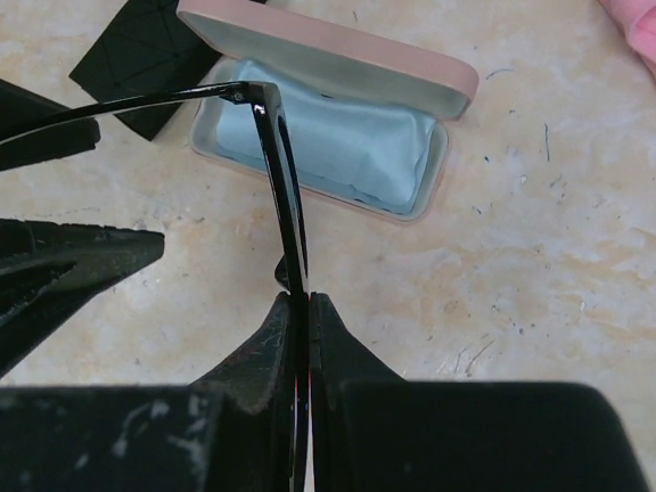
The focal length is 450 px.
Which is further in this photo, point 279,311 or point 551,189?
point 551,189

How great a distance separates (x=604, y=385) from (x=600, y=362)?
1.3 cm

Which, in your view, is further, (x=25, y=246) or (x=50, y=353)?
(x=50, y=353)

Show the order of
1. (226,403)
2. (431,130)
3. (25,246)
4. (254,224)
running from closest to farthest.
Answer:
(226,403), (25,246), (431,130), (254,224)

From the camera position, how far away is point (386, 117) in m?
0.27

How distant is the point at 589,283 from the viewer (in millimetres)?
271

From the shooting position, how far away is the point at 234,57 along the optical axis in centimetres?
29.2

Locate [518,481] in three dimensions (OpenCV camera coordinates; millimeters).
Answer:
(13, 16, 30)

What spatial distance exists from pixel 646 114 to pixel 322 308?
27.1 cm

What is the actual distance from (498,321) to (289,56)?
0.20 m

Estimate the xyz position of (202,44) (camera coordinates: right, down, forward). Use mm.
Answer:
(-80, -128, 280)

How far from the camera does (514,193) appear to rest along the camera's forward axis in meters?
0.28

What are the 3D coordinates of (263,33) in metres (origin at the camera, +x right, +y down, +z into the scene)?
(-0.032, -0.105, 0.219)

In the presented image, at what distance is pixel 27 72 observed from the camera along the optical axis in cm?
32.1

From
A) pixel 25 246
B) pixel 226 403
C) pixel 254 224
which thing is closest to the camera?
pixel 226 403

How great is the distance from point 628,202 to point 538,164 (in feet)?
0.19

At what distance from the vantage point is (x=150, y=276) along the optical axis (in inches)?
11.64

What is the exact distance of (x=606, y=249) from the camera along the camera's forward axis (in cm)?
27.2

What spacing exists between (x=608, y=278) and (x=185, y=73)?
29.3 centimetres

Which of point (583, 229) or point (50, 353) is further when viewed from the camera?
point (50, 353)

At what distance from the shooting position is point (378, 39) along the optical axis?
0.693ft

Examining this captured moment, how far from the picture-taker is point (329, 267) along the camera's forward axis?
286 mm

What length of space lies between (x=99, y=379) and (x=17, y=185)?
0.15 meters
